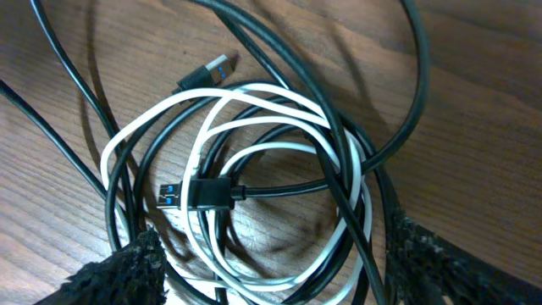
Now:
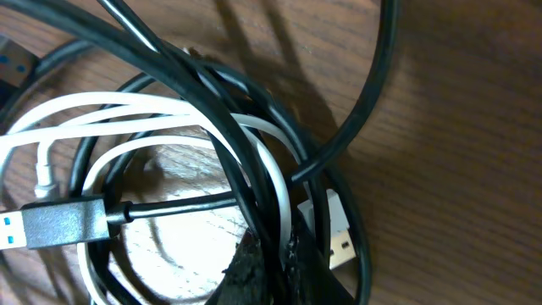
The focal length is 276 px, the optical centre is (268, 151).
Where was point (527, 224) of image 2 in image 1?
[445, 201]
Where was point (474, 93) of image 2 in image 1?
[403, 118]
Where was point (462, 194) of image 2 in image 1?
[403, 183]
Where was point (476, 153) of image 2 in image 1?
[408, 156]
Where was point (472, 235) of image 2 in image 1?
[412, 210]
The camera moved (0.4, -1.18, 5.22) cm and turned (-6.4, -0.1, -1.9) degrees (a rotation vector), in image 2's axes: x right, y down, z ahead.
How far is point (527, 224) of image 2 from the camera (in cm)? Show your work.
Match in image 1: (445, 201)
Lens distortion: small
With the camera's turn undone = (445, 201) rotated by (6.4, 0.1, 1.9) degrees = (442, 175)
Shift in x = 442 - 527 = -85 px
Pixels from centre = 442 - 268 = 174 px
Depth = (focal length * move right - pixels from centre * move ahead) / shift = (276 * 0.4 - 174 * 5.22) / (-85) = (110.4 - 908.28) / (-85) = -797.88 / (-85) = 9.4 cm
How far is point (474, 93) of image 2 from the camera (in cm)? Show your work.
Match in image 1: (403, 118)
Lens distortion: small
With the camera's turn undone = (403, 118) rotated by (6.4, 0.1, 1.9) degrees = (408, 91)
Shift in x = 408 - 474 = -66 px
Pixels from centre = 408 - 268 = 140 px
Depth = (focal length * move right - pixels from centre * move ahead) / shift = (276 * 0.4 - 140 * 5.22) / (-66) = (110.4 - 730.8) / (-66) = -620.4 / (-66) = 9.4 cm
